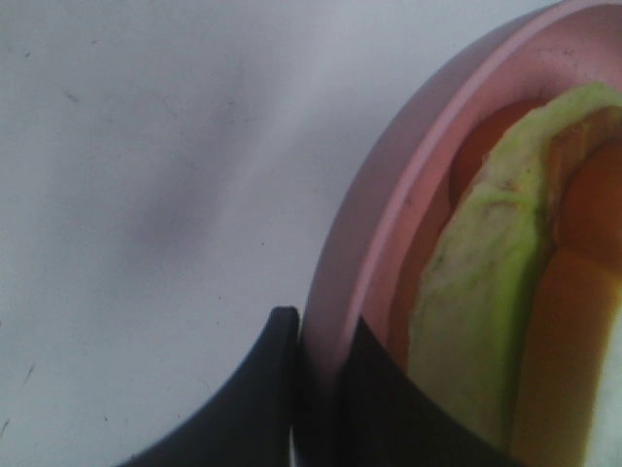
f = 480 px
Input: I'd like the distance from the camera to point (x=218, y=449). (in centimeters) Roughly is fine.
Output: Point (x=218, y=449) sits about 6 centimeters away.
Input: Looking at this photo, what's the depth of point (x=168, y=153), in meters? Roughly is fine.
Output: Somewhere near 0.24 meters.
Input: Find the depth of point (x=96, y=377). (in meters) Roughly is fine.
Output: The depth is 0.23 meters.
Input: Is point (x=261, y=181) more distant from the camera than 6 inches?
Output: Yes.
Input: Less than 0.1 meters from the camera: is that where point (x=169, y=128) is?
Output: No.
